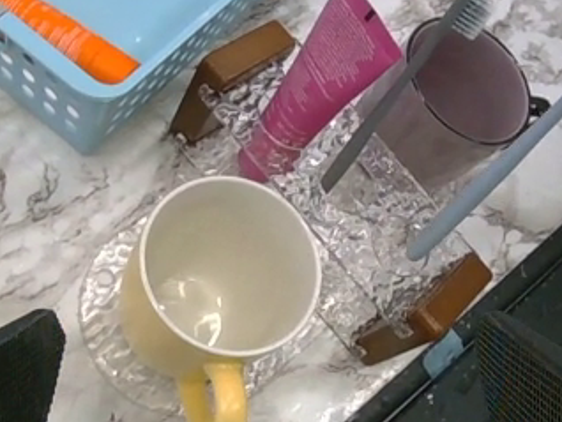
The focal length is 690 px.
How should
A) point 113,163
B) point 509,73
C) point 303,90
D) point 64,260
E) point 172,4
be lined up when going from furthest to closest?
point 172,4, point 509,73, point 113,163, point 64,260, point 303,90

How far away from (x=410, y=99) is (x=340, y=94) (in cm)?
8.1

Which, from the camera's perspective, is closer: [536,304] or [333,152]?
[333,152]

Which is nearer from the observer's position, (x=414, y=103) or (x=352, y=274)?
(x=352, y=274)

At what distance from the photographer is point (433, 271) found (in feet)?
1.244

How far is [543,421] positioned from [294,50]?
0.323 meters

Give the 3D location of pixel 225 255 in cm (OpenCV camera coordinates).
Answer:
(-2.8, 2.3, 35.8)

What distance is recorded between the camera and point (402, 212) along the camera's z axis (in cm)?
38.8

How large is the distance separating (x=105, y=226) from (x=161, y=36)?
138mm

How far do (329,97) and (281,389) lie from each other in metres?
0.167

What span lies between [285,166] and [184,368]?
128 mm

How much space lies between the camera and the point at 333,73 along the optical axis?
0.328 metres

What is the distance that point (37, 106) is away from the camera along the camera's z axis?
382 millimetres

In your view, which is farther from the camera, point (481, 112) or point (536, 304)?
point (536, 304)

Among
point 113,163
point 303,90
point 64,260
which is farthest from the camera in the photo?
point 113,163

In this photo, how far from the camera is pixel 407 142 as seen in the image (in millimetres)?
415

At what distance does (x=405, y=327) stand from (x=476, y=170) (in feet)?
0.636

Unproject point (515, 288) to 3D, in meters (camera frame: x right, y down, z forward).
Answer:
(0.167, 0.055, 0.487)

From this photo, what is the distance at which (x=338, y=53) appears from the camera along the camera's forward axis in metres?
0.323

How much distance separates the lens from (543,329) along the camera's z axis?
1.575 feet

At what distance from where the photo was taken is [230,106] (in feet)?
1.227

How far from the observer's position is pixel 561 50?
612 millimetres

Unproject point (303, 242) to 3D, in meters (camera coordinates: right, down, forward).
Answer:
(0.010, 0.015, 0.316)
